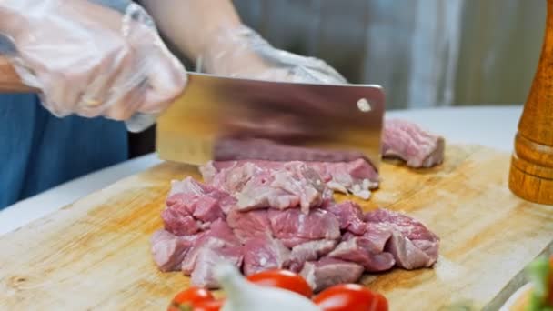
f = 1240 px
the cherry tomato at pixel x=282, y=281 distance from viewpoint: 796 millimetres
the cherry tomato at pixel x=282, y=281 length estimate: 42 millimetres
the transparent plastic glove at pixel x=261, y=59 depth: 1093 millimetres
